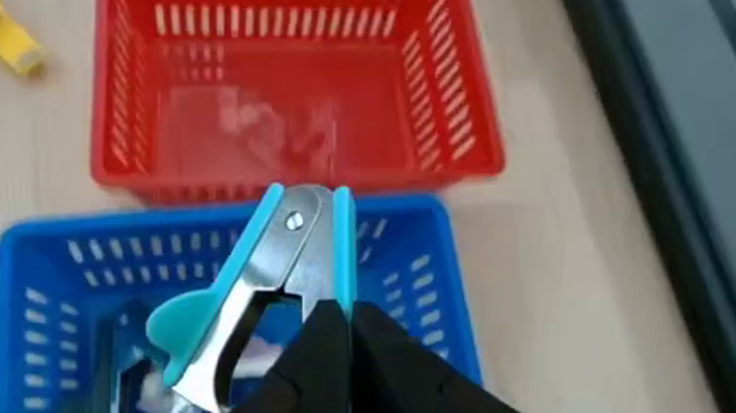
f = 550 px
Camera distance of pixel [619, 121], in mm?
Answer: ~309 mm.
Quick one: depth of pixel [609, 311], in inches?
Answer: ~10.8 in.
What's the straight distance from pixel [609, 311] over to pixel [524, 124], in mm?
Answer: ~101 mm.
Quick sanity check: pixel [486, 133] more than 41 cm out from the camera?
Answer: No.
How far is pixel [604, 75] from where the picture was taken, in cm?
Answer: ~31.7 cm.
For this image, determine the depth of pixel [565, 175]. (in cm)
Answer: ~29.5 cm.
